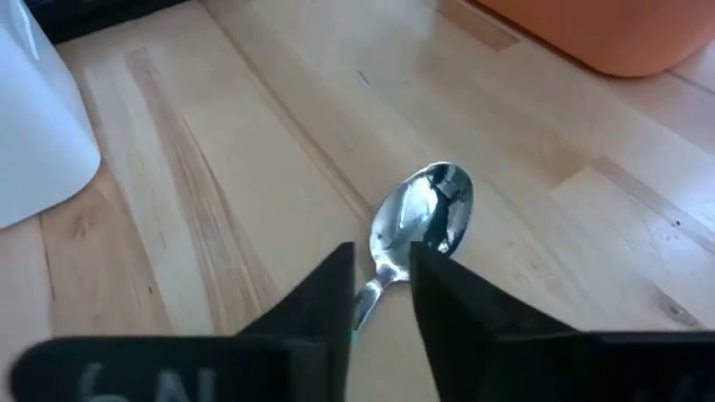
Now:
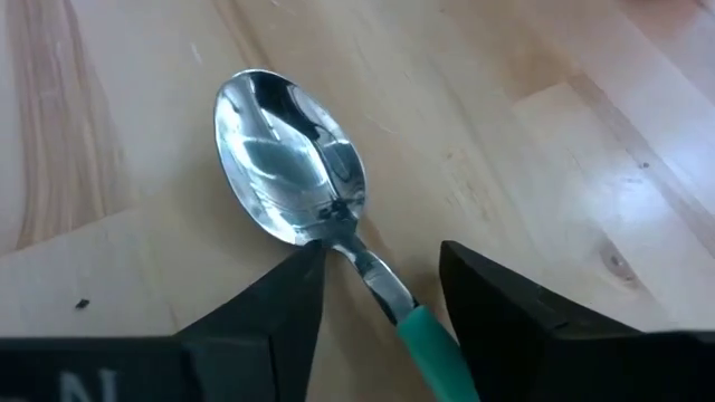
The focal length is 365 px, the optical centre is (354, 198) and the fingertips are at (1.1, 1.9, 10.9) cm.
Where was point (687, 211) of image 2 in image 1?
out of view
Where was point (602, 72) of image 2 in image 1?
[617, 151]
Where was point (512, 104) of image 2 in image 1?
[549, 192]
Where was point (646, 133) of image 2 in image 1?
[668, 195]
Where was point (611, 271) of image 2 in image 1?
[674, 320]
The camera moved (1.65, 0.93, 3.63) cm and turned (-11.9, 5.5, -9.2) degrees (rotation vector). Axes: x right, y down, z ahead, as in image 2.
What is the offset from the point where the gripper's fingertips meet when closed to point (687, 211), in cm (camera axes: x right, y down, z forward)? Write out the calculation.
Same point in image 1: out of view, so can't triangulate
Depth: about 11.7 cm
Right of the camera: about 10.9 cm
Down from the camera: about 0.4 cm
From the fingertips = (right, down, depth) - fingertips = (10.9, 0.4, 11.7) - (1.1, 1.9, 10.9) = (9.8, -1.5, 0.8) cm
Between the fingers? no
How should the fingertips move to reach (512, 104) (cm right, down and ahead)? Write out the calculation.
Same point in image 1: (549, 192)
Lens distortion: small
Without the rotation = (549, 192) rotated by (11.9, -5.5, 9.2) degrees = (513, 145)
Parallax in y = 145 - 104 = 41 px
Pixels from centre = 145 - 198 = -53 px
Depth = (focal length * move down - pixels from centre * move ahead) / parallax = (365 * 0.93 - (-53) * 3.63) / 41 = (339.45 - (-192.39)) / 41 = 531.84 / 41 = 13.0 cm
Right of the camera = (x - centre x) * depth / focal length = (512 - 354) * 13.0 / 365 = 5.6 cm
Down from the camera = (y - centre y) * depth / focal length = (104 - 198) * 13.0 / 365 = -3.3 cm
From the fingertips = (right, down, depth) - fingertips = (5.6, -3.3, 13.0) - (1.1, 1.9, 10.9) = (4.5, -5.2, 2.1) cm
Between the fingers? no
